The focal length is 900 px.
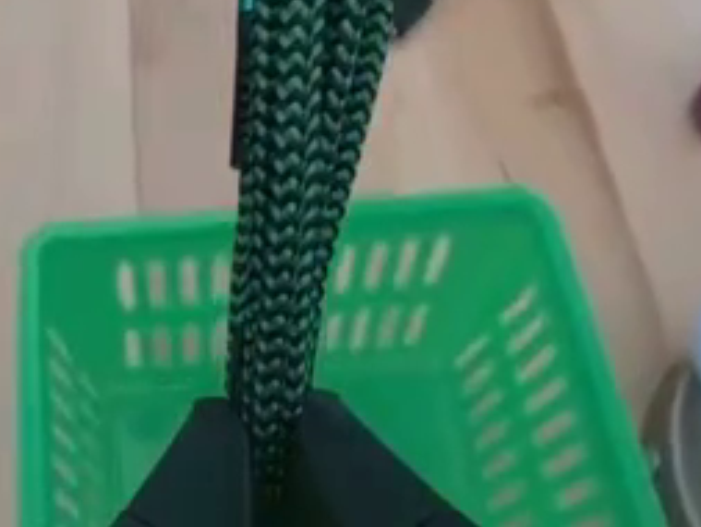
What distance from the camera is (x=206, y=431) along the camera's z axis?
92mm

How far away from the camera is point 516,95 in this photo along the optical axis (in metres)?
0.290

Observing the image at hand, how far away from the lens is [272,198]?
9.2 cm

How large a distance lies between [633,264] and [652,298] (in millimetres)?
11

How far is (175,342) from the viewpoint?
0.702ft

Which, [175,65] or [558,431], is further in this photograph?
[175,65]

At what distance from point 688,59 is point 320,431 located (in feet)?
0.829

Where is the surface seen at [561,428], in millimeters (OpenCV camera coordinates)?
(40, 33, 189)

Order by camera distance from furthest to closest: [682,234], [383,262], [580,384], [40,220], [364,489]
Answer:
[682,234]
[40,220]
[383,262]
[580,384]
[364,489]

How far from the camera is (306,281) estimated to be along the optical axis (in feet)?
0.311

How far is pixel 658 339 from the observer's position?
0.256 m

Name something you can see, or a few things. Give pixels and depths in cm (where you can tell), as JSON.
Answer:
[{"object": "green cable", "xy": [303, 109]}, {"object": "green basket", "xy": [90, 334], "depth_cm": 19.9}]

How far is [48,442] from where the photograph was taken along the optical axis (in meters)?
0.163

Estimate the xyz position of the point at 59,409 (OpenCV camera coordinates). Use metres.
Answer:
(-0.059, 0.029, 0.174)

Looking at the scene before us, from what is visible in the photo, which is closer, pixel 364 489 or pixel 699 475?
pixel 364 489

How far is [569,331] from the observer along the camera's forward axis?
188 millimetres

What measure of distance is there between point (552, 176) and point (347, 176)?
0.627 feet

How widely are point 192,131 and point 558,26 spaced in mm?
125
